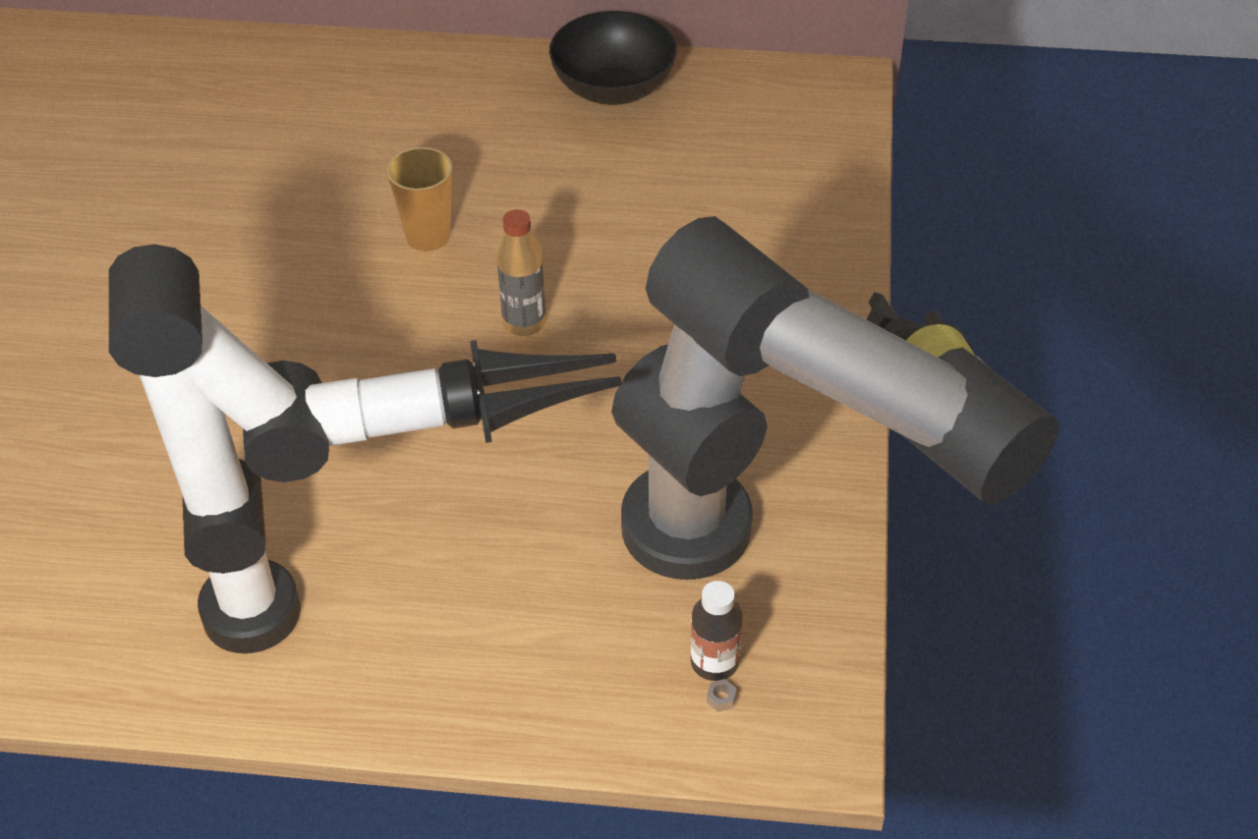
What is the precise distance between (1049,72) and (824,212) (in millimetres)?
1387

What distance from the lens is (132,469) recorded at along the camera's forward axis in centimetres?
190.8

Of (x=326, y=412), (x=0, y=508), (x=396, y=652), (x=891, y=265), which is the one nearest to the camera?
(x=326, y=412)

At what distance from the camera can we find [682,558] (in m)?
1.779

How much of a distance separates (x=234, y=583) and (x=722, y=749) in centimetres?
49.0

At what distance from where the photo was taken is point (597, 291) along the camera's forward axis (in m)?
2.082

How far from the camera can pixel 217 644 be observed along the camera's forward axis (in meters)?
1.748

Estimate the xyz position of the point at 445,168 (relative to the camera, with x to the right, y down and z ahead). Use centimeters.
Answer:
(-21.6, -29.6, 209.0)

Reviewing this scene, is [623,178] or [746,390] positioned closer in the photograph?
[746,390]

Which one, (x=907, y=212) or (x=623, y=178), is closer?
(x=623, y=178)

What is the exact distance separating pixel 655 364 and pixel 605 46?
80.4cm

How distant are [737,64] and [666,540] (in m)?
0.832

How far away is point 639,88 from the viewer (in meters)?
2.250

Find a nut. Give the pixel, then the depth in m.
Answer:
[721, 688], 1.710 m

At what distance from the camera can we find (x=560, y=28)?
7.621ft

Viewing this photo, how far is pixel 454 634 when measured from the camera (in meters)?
1.763

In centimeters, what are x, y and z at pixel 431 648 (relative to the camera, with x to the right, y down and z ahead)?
(-19.4, 22.6, 175.1)

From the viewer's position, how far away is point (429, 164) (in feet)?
6.902
